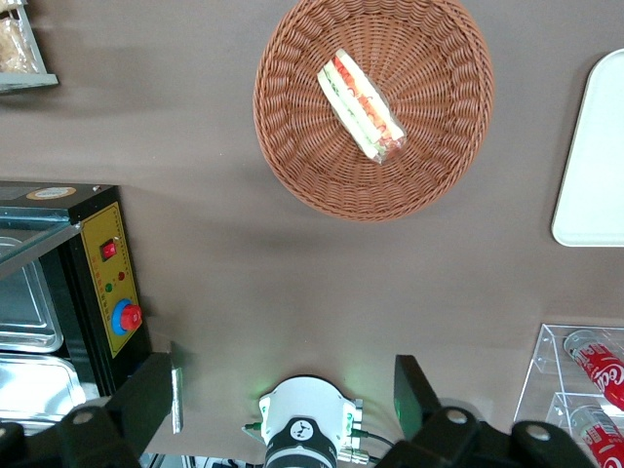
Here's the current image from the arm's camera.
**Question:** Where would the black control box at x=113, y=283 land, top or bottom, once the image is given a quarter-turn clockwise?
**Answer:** Top

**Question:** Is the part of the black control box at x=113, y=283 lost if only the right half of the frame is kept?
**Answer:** Yes

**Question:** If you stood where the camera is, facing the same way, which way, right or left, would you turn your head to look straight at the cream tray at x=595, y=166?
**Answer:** Right

